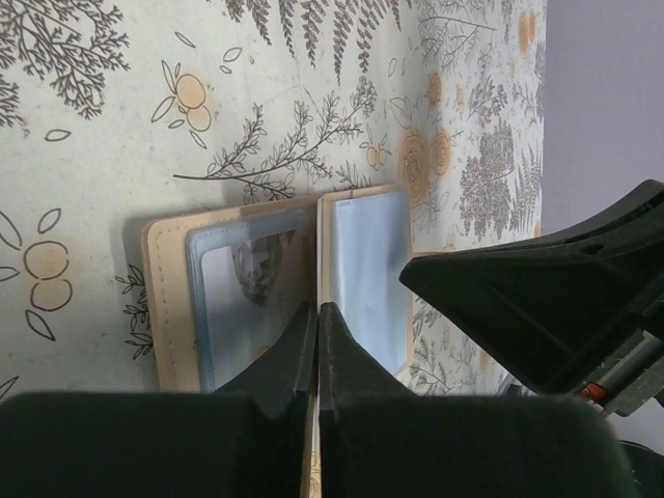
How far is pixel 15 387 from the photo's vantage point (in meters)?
0.10

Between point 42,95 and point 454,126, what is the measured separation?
0.845 ft

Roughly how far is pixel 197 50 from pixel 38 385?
0.10 meters

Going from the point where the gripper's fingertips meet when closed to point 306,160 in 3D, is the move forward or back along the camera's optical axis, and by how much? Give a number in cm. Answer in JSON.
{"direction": "forward", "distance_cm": 2.5}

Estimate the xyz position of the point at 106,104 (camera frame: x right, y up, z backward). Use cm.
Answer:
(-5.6, 3.6, -10.9)

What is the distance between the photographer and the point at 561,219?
1.974ft

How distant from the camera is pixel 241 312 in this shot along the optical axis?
14.3 centimetres

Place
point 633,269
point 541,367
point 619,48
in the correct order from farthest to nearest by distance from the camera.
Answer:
point 619,48, point 541,367, point 633,269

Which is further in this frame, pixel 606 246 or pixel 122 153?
pixel 606 246

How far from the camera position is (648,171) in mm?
537

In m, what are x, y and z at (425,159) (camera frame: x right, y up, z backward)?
(0.056, 0.053, -0.266)

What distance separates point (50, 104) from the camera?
0.10 metres

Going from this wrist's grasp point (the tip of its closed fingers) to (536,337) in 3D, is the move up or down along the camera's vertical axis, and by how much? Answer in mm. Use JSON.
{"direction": "down", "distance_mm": 19}

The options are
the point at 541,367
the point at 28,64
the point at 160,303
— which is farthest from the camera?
the point at 541,367

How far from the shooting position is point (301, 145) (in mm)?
171

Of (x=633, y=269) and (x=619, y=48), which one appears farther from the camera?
(x=619, y=48)

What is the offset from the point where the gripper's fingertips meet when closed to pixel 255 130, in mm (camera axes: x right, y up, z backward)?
(-22, 60, -2)

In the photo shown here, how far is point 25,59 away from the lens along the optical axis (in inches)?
3.69

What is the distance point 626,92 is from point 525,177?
0.18 m

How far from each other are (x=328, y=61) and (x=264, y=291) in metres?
0.10

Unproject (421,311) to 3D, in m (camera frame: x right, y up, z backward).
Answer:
(0.055, -0.039, -0.275)

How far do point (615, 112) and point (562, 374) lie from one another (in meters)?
0.48

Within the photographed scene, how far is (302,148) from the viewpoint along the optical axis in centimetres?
17.2

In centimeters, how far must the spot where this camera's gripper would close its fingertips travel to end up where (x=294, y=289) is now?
2.1

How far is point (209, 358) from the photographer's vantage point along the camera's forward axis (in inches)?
5.23

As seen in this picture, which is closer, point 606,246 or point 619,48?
point 606,246
